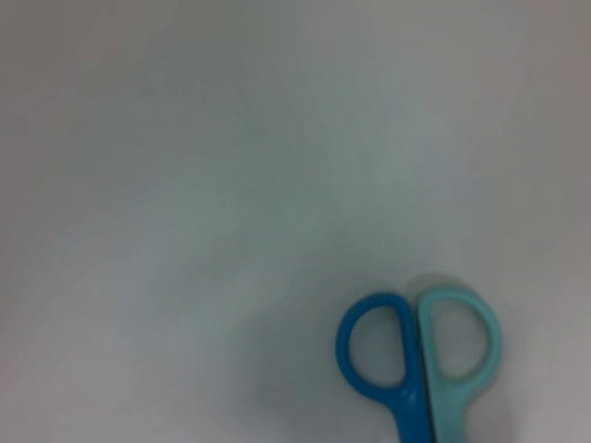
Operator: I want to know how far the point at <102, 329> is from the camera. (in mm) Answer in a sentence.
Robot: The range from the camera to the point at <102, 329> is 188 millimeters.
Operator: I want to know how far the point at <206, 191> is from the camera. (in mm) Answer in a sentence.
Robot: The range from the camera to the point at <206, 191> is 192 millimeters.
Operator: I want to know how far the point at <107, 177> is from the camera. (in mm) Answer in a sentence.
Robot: The range from the camera to the point at <107, 177> is 193 millimeters.
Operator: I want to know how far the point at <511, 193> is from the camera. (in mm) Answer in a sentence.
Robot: The range from the camera to the point at <511, 193> is 189 millimeters.
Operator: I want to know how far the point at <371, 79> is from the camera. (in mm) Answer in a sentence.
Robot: The range from the camera to the point at <371, 79> is 194 millimeters.
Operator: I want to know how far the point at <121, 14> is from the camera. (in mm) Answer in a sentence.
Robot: The range from the camera to the point at <121, 14> is 198 millimeters.
